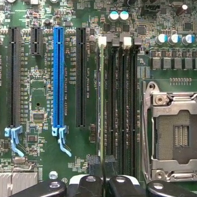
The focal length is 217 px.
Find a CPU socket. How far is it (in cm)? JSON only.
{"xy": [182, 134], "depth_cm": 20.4}
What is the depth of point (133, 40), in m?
0.19
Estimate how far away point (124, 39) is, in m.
0.19
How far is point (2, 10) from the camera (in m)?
0.20
